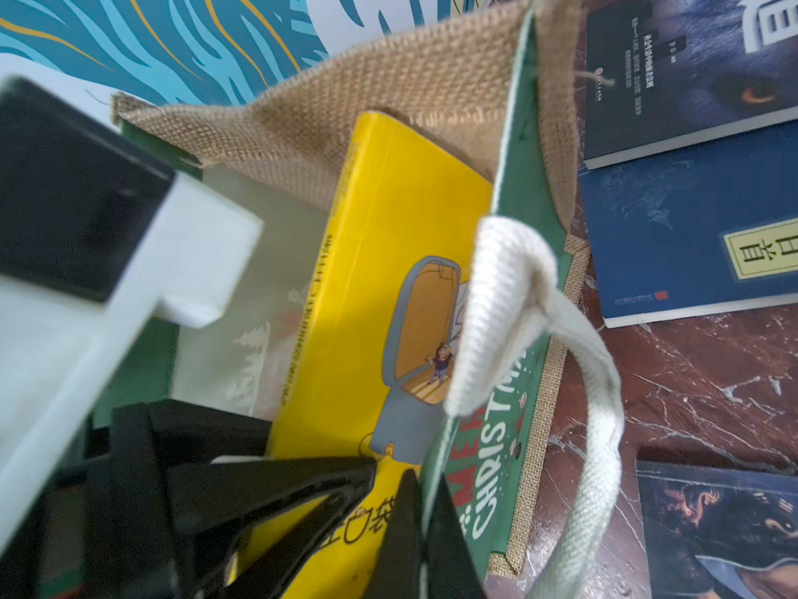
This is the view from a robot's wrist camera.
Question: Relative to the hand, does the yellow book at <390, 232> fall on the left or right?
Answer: left

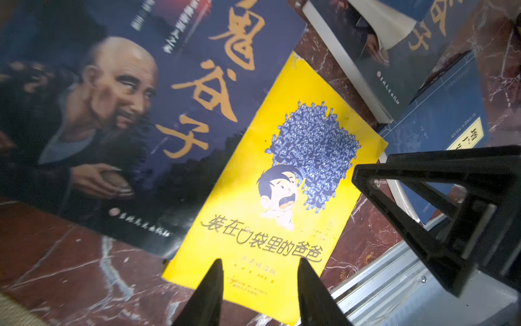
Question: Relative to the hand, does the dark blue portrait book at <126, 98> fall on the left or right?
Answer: left

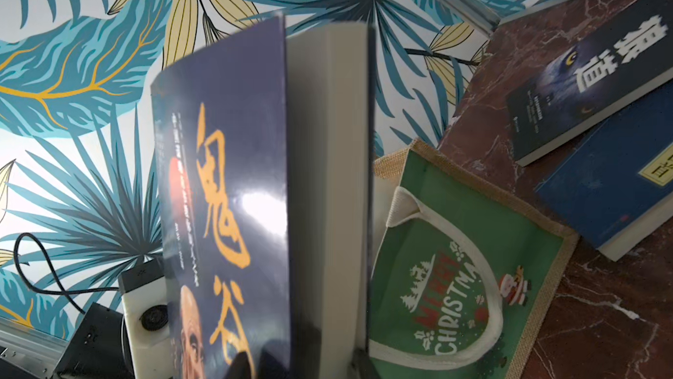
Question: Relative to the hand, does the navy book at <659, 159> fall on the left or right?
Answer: right

